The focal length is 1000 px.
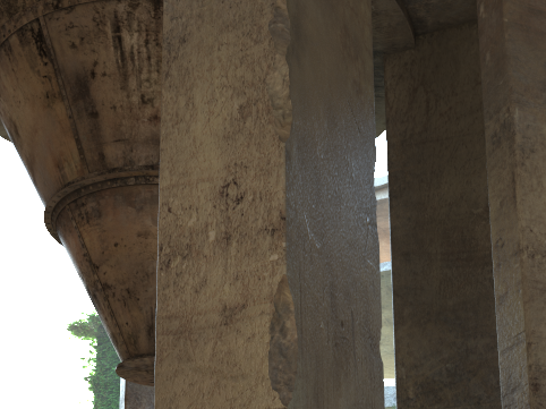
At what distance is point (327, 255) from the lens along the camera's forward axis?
15.1 feet

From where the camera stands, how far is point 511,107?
18.5 ft

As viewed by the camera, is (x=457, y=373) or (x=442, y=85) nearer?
(x=457, y=373)

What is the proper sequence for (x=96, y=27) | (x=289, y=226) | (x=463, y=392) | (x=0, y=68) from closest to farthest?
(x=289, y=226), (x=463, y=392), (x=96, y=27), (x=0, y=68)

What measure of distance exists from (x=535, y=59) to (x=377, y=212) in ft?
125

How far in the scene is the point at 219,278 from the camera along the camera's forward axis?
14.1 ft

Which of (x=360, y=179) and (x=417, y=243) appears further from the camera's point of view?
(x=417, y=243)

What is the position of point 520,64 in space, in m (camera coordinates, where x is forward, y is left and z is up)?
(5.75, -1.39, 0.78)

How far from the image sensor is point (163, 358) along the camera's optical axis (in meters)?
4.27

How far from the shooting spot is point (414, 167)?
8.25m

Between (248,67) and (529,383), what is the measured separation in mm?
2040

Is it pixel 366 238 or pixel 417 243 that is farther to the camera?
pixel 417 243

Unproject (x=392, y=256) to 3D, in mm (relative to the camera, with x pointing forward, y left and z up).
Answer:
(8004, -946, -400)

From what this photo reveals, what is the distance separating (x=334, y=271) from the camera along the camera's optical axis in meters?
4.64

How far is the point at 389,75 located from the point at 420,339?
7.75ft

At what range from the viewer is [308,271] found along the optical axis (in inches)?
172

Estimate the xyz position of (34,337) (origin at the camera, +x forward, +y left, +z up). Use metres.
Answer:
(23.78, 5.52, -3.09)

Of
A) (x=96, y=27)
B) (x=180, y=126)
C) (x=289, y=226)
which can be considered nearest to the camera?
(x=289, y=226)

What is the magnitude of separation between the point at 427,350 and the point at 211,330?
12.0 ft

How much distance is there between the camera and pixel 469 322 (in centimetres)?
747

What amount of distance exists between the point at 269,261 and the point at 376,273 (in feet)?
3.56

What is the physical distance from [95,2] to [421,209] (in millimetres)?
2802

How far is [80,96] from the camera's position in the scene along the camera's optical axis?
7.78m
